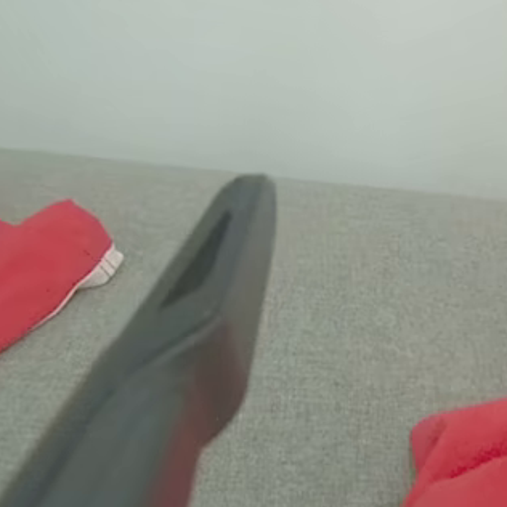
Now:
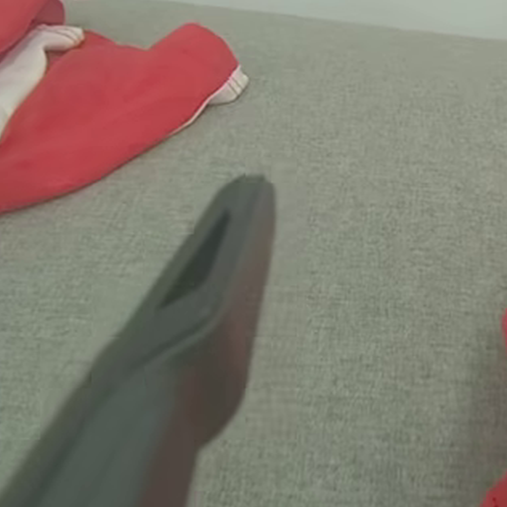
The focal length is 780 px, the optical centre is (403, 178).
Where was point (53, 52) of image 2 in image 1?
out of view
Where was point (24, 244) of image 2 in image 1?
out of view
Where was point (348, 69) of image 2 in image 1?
hidden
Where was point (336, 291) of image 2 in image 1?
out of view
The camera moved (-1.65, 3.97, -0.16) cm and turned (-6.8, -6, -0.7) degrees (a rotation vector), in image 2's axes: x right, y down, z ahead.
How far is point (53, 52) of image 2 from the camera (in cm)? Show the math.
In image 1: out of view, so can't triangulate
Estimated depth: about 36.7 cm
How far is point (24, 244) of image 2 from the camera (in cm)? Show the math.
In image 1: out of view, so can't triangulate
Estimated depth: about 26.5 cm
